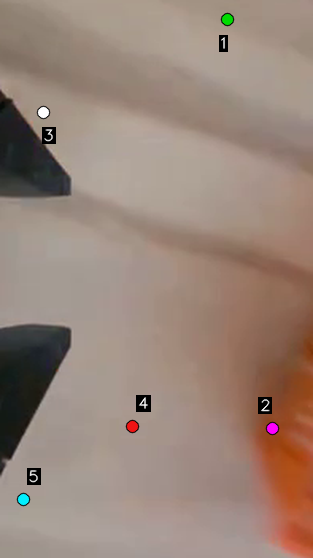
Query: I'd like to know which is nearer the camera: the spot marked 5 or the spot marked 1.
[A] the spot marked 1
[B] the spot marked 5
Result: A
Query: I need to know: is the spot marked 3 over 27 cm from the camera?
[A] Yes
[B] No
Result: B
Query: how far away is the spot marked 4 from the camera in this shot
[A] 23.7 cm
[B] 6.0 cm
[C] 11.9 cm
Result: A
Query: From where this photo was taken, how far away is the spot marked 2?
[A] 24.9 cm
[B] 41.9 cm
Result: A
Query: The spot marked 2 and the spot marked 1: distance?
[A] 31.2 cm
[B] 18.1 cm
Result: B
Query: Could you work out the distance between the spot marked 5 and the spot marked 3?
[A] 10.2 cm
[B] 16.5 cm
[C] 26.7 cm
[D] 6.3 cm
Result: B
